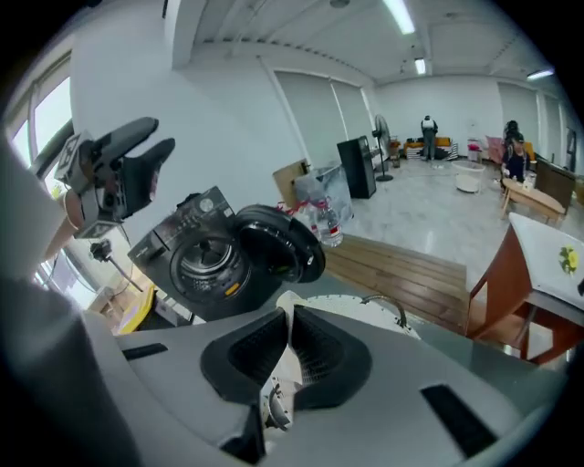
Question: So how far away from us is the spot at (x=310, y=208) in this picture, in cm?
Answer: Approximately 150 cm

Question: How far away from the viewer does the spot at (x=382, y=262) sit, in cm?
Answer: Approximately 106 cm

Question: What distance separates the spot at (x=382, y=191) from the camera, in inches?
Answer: Approximately 89 in

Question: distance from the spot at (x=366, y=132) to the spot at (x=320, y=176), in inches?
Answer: Approximately 134 in

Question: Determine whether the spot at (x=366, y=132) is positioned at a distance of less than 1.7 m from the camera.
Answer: No

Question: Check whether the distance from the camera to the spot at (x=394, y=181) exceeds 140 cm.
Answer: Yes

